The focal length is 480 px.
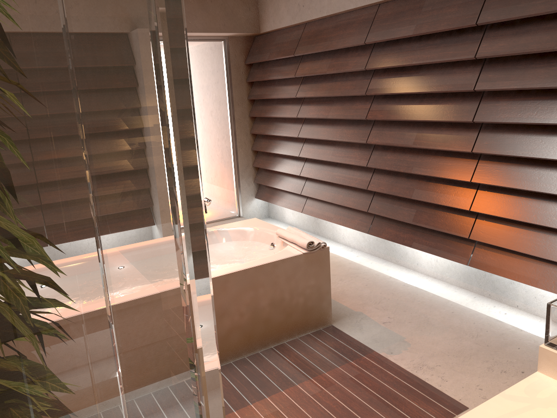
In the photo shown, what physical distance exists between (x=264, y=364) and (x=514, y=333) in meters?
1.42

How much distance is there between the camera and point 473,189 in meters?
3.15

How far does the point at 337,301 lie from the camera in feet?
10.7

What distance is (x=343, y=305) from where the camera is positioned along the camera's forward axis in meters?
3.19

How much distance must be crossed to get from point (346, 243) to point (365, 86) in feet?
4.99

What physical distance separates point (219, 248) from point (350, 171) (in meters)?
1.53

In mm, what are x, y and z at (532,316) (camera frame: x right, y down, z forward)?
(1601, 677, 3038)

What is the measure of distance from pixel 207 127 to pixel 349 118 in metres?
1.86

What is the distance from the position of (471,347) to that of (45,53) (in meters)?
2.74

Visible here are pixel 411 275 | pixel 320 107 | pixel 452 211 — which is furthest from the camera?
pixel 320 107

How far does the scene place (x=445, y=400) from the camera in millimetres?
2177

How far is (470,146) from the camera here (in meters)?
3.05

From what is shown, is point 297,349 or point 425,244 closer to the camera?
point 297,349

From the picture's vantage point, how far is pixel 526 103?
8.96 ft

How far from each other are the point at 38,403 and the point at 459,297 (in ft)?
11.2

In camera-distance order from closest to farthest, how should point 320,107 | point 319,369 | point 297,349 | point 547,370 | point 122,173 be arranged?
point 122,173 < point 547,370 < point 319,369 < point 297,349 < point 320,107

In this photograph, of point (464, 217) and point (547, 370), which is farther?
point (464, 217)

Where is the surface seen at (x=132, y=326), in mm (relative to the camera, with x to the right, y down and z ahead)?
(-99, 80, 328)

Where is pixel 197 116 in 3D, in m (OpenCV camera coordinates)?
(-0.87, -0.99, 5.17)

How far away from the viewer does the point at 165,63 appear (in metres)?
0.31

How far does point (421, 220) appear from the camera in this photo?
11.5 ft

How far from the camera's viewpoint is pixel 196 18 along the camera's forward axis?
4689 millimetres

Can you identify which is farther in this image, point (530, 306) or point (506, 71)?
point (530, 306)
